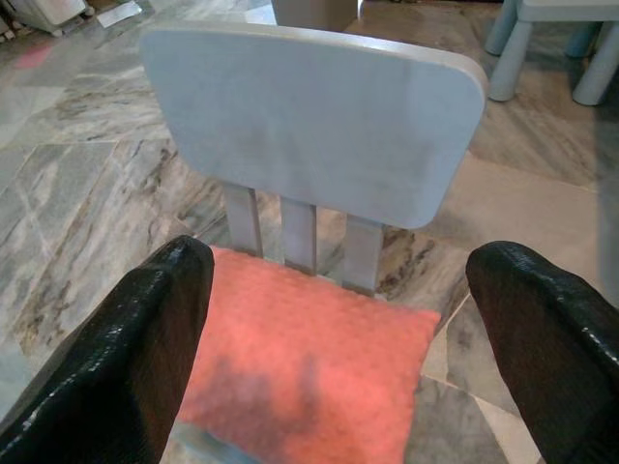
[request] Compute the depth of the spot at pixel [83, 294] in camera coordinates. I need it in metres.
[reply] about 0.993 m
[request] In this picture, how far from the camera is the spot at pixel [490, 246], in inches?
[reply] about 3.8 in
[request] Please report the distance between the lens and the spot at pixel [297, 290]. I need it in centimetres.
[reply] about 50.4 cm
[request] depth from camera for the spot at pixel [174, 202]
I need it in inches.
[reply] about 44.2 in
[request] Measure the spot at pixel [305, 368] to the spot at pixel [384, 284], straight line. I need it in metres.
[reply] about 0.498 m
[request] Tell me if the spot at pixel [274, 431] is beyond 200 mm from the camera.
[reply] yes
